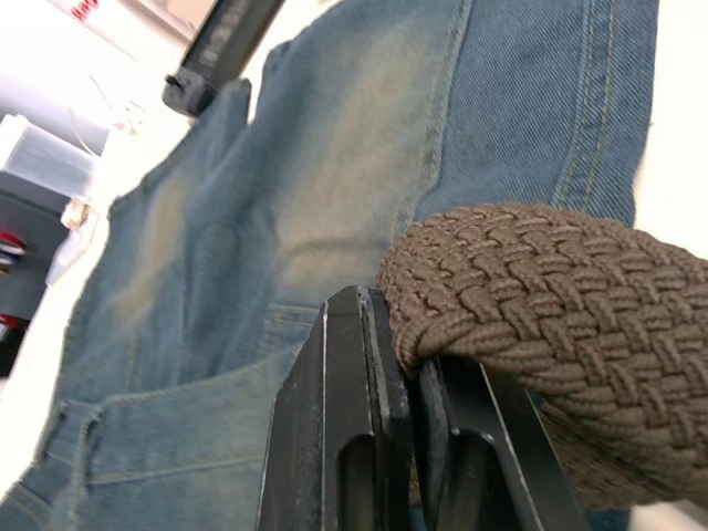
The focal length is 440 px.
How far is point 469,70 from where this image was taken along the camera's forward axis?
0.176 m

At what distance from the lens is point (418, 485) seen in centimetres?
6.5

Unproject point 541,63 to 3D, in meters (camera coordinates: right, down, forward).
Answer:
(0.067, -0.069, 0.150)

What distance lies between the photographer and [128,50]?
24.89 inches

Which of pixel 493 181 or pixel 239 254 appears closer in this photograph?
pixel 493 181

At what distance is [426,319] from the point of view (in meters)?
0.063

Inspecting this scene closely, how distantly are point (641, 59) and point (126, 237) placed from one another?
1.597ft

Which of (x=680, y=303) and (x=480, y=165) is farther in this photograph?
(x=480, y=165)

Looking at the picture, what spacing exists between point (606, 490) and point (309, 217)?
0.574 feet

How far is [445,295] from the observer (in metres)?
0.064

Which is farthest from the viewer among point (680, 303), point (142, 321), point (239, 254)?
point (142, 321)

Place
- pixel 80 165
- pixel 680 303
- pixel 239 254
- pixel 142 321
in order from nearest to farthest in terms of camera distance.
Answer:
pixel 680 303 → pixel 239 254 → pixel 142 321 → pixel 80 165

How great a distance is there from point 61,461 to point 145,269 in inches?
6.52

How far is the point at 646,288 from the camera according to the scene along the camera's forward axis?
0.205 ft

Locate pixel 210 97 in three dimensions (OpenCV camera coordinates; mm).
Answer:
(-142, -163, 431)

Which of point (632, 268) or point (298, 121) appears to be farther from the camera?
point (298, 121)

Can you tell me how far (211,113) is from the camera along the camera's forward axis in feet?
1.340

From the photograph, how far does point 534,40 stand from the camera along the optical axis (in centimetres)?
15.6

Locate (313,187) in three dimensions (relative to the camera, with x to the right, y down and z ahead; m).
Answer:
(-0.021, -0.039, 0.230)

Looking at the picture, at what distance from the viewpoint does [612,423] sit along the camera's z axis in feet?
0.190

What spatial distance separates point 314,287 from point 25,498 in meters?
0.337

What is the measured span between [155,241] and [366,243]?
28.6cm
